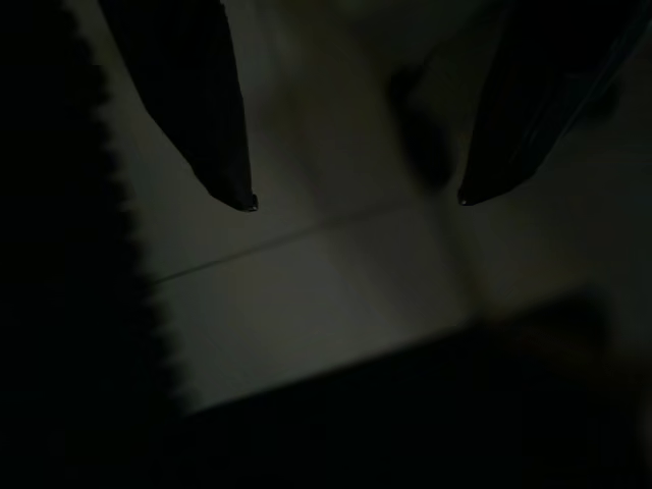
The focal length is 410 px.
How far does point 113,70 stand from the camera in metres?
0.707

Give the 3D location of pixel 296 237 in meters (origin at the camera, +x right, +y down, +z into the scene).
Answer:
(-0.049, -0.023, 0.680)

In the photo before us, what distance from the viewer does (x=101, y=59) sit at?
710 millimetres

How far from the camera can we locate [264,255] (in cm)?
68.7

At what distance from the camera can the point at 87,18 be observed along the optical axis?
0.717m

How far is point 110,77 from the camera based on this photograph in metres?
0.708

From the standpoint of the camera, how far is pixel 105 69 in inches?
27.91

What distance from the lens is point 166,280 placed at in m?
0.705

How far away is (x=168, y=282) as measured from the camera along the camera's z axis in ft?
2.313
